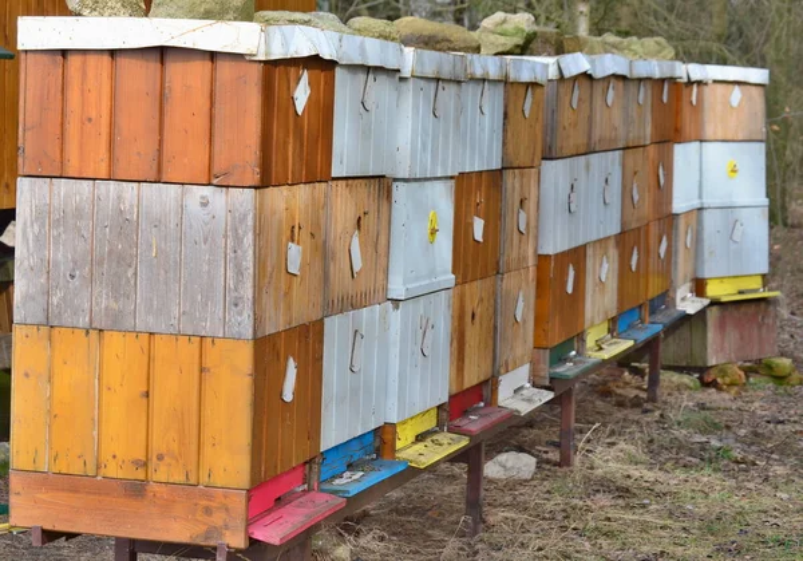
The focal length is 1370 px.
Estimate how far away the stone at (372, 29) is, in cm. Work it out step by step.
Edge pixels: (346, 23), (397, 32)
True size ≈ 22.6 cm
Size in pixels = √((397 − 346)² + (32 − 23)²) = 52 px
Depth = focal length × true size ÷ size in pixels = 1370 × 22.6 ÷ 52 = 595.4 cm
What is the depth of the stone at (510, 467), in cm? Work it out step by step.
Edge pixels: (484, 465), (536, 465)
True size ≈ 34.8 cm
Size in pixels = 536 − 484 = 52 px
Depth = focal length × true size ÷ size in pixels = 1370 × 34.8 ÷ 52 = 916.8 cm
